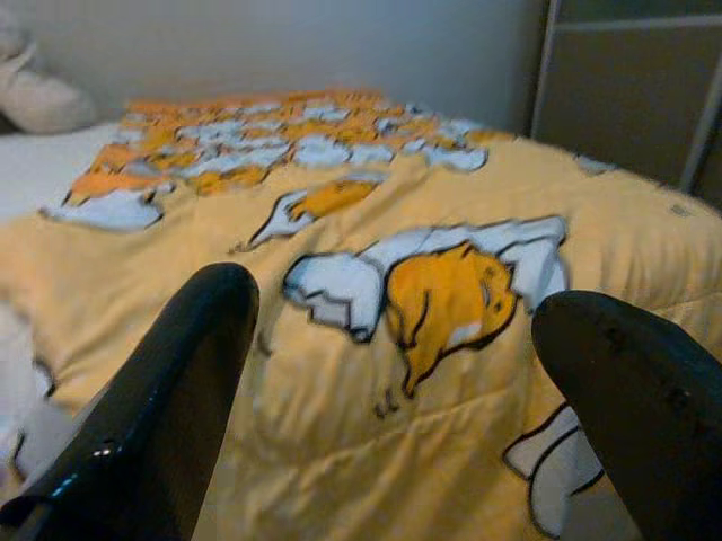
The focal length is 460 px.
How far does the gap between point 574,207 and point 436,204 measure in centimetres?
16.4

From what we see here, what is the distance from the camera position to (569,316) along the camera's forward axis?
0.294 ft

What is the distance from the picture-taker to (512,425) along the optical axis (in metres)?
0.43

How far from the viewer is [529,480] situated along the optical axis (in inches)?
17.15

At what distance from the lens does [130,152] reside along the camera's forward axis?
2.904 ft

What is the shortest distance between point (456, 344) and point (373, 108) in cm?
89.4

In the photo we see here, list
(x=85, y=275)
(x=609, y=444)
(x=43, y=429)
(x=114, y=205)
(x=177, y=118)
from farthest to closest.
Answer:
(x=177, y=118)
(x=114, y=205)
(x=85, y=275)
(x=43, y=429)
(x=609, y=444)

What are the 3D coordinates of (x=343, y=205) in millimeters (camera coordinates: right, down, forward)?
(-21, -77, 566)

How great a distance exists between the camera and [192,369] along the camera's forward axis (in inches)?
2.71

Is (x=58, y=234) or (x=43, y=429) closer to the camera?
(x=43, y=429)

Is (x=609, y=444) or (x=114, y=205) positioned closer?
(x=609, y=444)

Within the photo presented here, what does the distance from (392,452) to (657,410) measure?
367mm

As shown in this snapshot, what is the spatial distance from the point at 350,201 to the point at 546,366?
0.49 metres

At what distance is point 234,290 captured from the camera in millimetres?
91

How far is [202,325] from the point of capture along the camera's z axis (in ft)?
0.25

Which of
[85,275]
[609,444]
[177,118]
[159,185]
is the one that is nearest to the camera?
[609,444]

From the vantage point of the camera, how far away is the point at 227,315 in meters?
0.09

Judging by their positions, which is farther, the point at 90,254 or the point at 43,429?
the point at 90,254

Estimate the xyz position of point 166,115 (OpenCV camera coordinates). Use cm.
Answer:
(-53.0, -41.7, 124.0)

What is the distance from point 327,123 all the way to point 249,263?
0.69 meters

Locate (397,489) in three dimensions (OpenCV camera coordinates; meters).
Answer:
(0.035, 0.204, 0.417)

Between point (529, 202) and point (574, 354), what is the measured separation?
19.94 inches

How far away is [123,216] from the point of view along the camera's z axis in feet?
1.74
